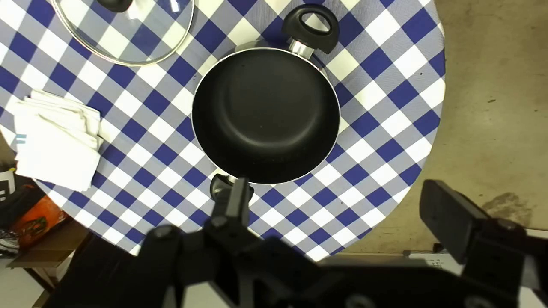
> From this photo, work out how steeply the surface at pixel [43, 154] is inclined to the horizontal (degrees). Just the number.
2
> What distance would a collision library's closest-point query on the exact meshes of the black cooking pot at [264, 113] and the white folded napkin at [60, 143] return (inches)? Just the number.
9.0
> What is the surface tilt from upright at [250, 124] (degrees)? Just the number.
90
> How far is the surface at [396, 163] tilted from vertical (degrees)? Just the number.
90
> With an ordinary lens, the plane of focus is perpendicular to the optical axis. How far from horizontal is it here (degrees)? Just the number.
30
